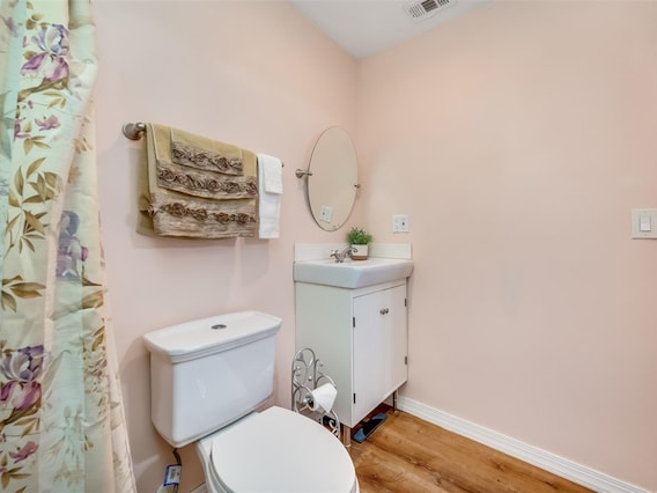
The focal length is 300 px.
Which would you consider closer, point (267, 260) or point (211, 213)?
point (211, 213)

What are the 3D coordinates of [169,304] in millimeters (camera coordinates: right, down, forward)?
(-605, 224, 1172)

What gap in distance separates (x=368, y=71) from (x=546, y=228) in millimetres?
1482

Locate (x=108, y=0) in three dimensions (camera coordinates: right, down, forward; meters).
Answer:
(-0.73, -0.82, 1.03)

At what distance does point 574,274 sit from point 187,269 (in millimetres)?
1668

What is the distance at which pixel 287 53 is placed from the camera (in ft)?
5.28

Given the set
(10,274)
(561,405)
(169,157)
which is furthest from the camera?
(561,405)

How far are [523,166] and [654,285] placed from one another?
2.30 feet

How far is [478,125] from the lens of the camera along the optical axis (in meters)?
1.56

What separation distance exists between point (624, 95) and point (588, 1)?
1.48ft

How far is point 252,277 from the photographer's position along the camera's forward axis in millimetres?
1456

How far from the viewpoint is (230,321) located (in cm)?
126

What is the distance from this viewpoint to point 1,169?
0.64m

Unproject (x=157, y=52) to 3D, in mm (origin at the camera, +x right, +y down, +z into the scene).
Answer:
(-635, -725, 1148)

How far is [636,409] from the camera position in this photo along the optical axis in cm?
118

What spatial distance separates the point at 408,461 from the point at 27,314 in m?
1.57

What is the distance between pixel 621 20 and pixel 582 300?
1173mm

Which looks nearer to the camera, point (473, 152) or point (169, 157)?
point (169, 157)

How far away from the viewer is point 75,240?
0.68m

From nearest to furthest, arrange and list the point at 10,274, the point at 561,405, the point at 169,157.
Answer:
1. the point at 10,274
2. the point at 169,157
3. the point at 561,405

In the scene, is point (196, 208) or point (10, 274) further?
point (196, 208)

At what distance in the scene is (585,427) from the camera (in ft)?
4.24

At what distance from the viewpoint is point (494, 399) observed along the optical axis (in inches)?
60.0
